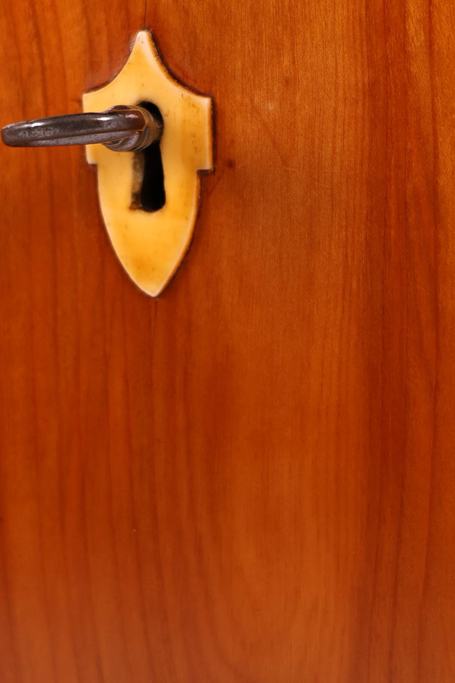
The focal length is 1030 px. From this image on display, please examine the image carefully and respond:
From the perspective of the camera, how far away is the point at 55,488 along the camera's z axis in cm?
28

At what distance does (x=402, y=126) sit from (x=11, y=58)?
0.33 feet

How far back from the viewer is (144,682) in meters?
0.28

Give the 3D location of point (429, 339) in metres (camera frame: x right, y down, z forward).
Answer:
(0.05, 0.00, 0.25)

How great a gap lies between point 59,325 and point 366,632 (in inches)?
4.2

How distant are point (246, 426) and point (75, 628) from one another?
0.08 m

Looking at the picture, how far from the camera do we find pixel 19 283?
27 centimetres

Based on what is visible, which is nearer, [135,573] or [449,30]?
[449,30]

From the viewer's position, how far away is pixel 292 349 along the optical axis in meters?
0.25

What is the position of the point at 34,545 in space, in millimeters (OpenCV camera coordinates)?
(-52, 55, 283)

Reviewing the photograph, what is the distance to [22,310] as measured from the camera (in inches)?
10.7

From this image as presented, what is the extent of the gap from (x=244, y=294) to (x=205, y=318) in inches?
0.5

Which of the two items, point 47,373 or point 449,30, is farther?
point 47,373

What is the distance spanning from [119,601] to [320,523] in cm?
6

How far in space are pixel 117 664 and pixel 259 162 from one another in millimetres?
138

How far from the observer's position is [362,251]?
0.80 feet

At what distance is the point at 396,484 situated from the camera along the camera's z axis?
0.83ft

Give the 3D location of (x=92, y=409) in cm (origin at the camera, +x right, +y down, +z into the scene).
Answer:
(-4, 2, 27)

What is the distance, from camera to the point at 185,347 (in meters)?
0.26

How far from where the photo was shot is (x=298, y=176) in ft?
0.80
